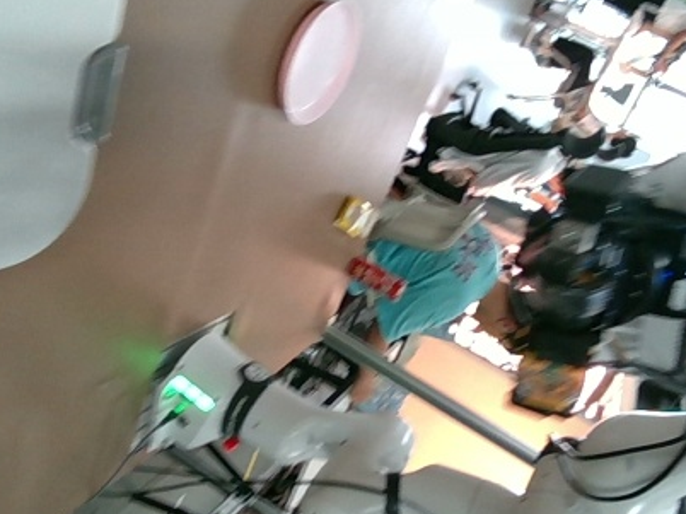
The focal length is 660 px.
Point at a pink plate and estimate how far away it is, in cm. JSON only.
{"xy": [323, 48], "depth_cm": 94.6}
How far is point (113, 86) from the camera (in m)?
0.435
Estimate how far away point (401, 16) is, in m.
1.165
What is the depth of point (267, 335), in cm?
140.9
